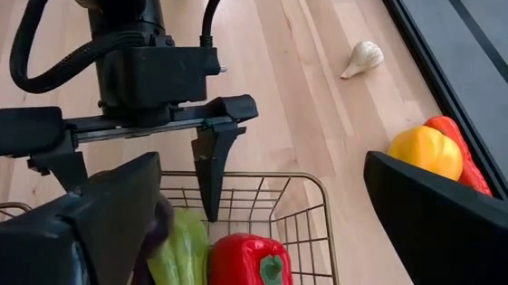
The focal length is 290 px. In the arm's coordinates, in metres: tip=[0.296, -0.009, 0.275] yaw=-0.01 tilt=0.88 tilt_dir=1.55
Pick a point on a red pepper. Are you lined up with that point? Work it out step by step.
Red pepper: pixel (249, 261)
Where the gripper would land if lowered vertically: (239, 245)
Gap right in the picture ≈ 0.009 m
Gap up in the picture ≈ -0.014 m
Picture right, in the arm's axes = (cos(yaw), sin(yaw)) = (cos(-0.01), sin(-0.01)) = (1.000, -0.010)
Picture up, in the arm's axes = (-sin(yaw), cos(yaw)) = (0.010, 1.000)
Move = gap right * picture right + gap up * picture up = 0.009 * (1.000, -0.010) + (-0.014) * (0.010, 1.000) = (0.009, -0.014) m
New position = tip + move = (0.296, -0.009) + (0.009, -0.014) = (0.305, -0.023) m
Distance to move = sqrt(0.009^2 + (-0.014)^2) = 0.017 m
Lined up (within 0.02 m)? 0.017 < 0.02, so yes
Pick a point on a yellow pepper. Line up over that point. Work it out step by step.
Yellow pepper: pixel (420, 146)
Where the gripper would land if lowered vertically: (239, 245)
Gap right in the picture ≈ 0.217 m
Gap up in the picture ≈ 0.114 m
Picture right, in the arm's axes = (cos(yaw), sin(yaw)) = (cos(-0.01), sin(-0.01)) = (1.000, -0.010)
Picture up, in the arm's axes = (-sin(yaw), cos(yaw)) = (0.010, 1.000)
Move = gap right * picture right + gap up * picture up = 0.217 * (1.000, -0.010) + 0.114 * (0.010, 1.000) = (0.218, 0.112) m
New position = tip + move = (0.296, -0.009) + (0.218, 0.112) = (0.514, 0.103) m
Distance to move = sqrt(0.218^2 + 0.112^2) = 0.245 m
Lined up already (within 0.02 m)? 0.245 >= 0.02, so no
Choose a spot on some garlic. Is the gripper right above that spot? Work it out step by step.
Garlic: pixel (366, 59)
Where the gripper would land if lowered vertically: (239, 245)
Gap right in the picture ≈ 0.194 m
Gap up in the picture ≈ 0.269 m
Picture right, in the arm's axes = (cos(yaw), sin(yaw)) = (cos(-0.01), sin(-0.01)) = (1.000, -0.010)
Picture up, in the arm's axes = (-sin(yaw), cos(yaw)) = (0.010, 1.000)
Move = gap right * picture right + gap up * picture up = 0.194 * (1.000, -0.010) + 0.269 * (0.010, 1.000) = (0.197, 0.267) m
New position = tip + move = (0.296, -0.009) + (0.197, 0.267) = (0.493, 0.258) m
Distance to move = sqrt(0.197^2 + 0.267^2) = 0.332 m
Lined up (within 0.02 m)? 0.332 >= 0.02, so no
